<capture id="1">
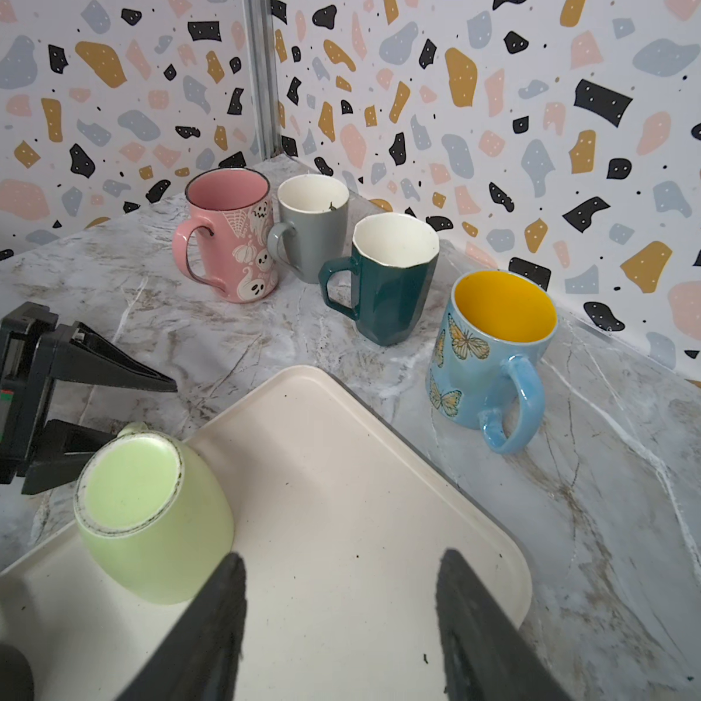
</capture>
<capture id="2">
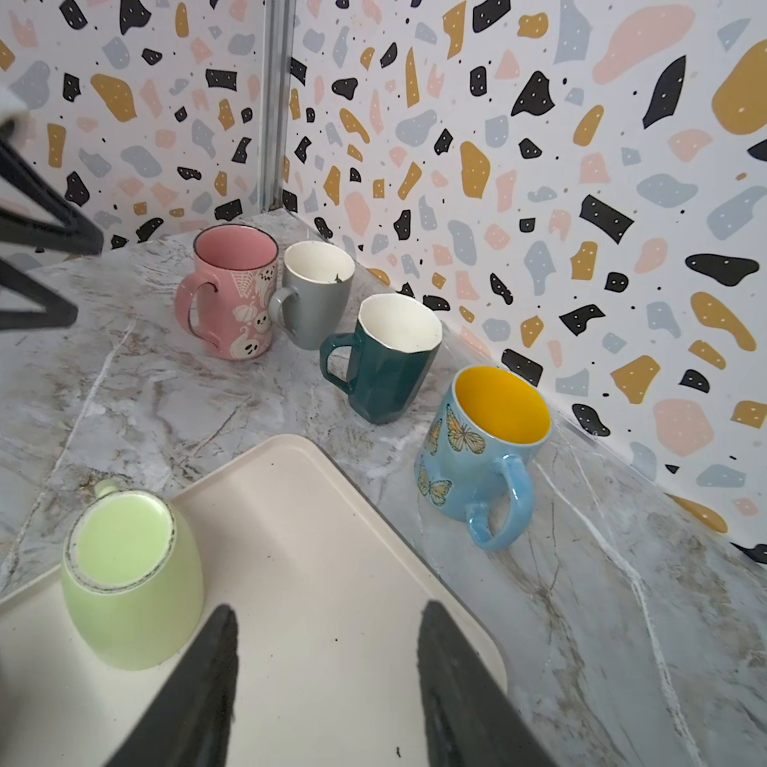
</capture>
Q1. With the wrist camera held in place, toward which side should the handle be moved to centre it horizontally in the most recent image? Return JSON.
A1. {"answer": "left"}

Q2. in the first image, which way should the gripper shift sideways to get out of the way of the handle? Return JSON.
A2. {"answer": "left"}

